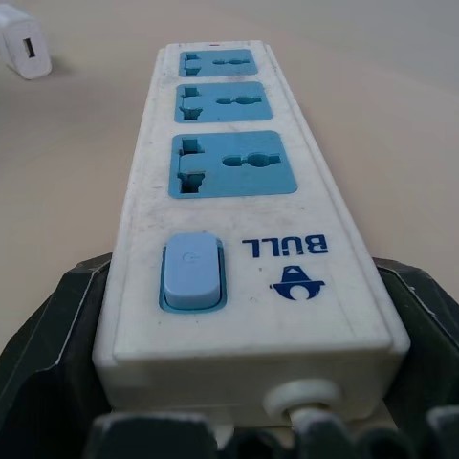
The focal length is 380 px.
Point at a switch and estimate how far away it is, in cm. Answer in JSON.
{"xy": [191, 274], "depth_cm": 6.9}
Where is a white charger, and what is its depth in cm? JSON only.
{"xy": [19, 40], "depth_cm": 23.4}
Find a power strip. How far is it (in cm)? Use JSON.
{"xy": [249, 313], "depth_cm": 6.7}
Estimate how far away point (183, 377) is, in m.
0.063
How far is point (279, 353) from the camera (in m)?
0.063
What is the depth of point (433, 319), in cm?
6.1
